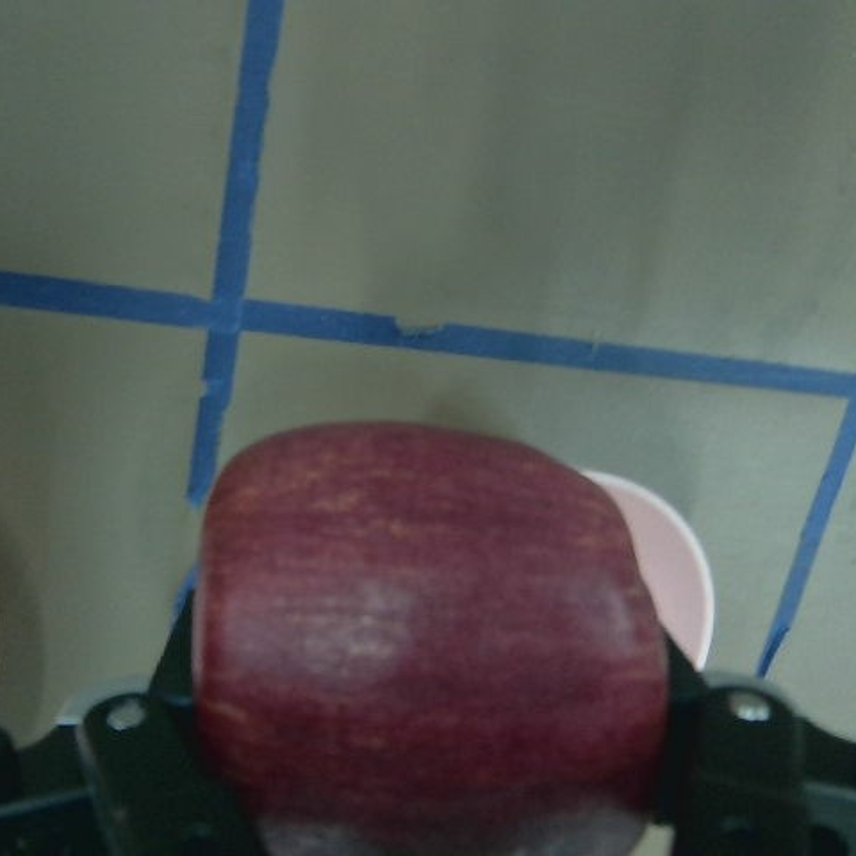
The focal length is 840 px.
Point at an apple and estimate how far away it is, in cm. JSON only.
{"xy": [432, 669], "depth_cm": 11.2}
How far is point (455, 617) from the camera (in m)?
0.115
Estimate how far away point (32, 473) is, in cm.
25.8
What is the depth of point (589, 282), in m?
0.281
